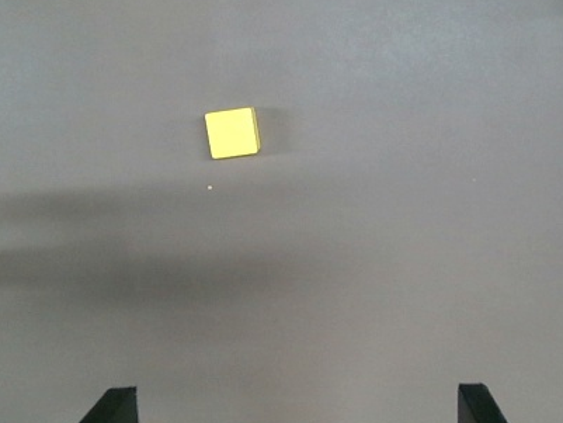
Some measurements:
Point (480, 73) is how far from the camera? Roughly 60 cm.
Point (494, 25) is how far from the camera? Roughly 59 cm.
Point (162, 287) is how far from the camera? Roughly 69 cm.
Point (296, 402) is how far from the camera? Roughly 70 cm.
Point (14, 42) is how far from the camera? Roughly 64 cm.
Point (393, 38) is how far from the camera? Roughly 60 cm.
